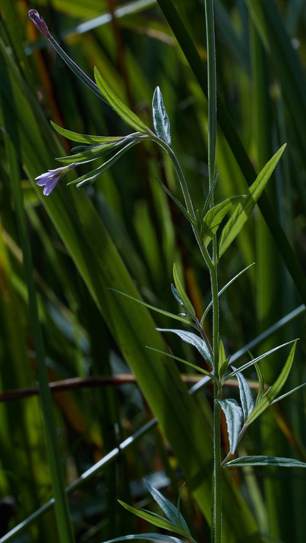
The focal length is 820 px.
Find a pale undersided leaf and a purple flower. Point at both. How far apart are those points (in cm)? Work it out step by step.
Pale undersided leaf: at (247, 203), depth ~ 25.7 cm
Purple flower: at (51, 178), depth ~ 26.1 cm
Difference across the image ~ 6.3 cm
Depth difference = 26.1 - 25.7 = 0.4 cm
Distance = sqrt(difference across the image**2 + depth difference**2) = sqrt(6.3**2 + 0.4**2) = 6.3 cm
